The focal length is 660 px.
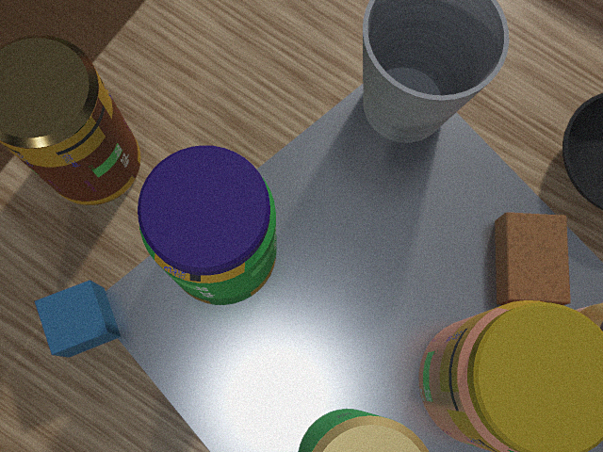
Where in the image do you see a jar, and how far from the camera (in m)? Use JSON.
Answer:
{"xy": [209, 223], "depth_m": 0.341}

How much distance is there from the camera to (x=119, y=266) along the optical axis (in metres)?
0.46

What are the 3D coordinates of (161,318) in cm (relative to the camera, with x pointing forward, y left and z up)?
(45.1, 9.5, -6.3)

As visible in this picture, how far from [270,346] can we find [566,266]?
20.7 cm

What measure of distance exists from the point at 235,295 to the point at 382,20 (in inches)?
7.92

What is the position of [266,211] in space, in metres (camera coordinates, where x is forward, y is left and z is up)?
(0.344, 0.018, 0.008)

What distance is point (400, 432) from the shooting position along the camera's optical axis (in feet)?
1.05

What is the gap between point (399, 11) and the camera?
433 millimetres

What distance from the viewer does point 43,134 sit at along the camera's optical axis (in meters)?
0.35

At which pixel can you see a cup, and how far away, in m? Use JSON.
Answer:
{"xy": [428, 61], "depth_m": 0.483}

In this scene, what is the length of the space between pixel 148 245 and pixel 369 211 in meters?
0.18

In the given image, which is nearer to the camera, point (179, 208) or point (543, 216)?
point (179, 208)

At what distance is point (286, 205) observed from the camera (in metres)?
0.47

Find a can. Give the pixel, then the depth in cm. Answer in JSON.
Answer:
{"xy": [57, 118], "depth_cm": 35.4}

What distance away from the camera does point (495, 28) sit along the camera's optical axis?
405 millimetres

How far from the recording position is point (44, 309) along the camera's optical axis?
415mm

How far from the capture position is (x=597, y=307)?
395mm

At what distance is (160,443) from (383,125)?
26.1 centimetres
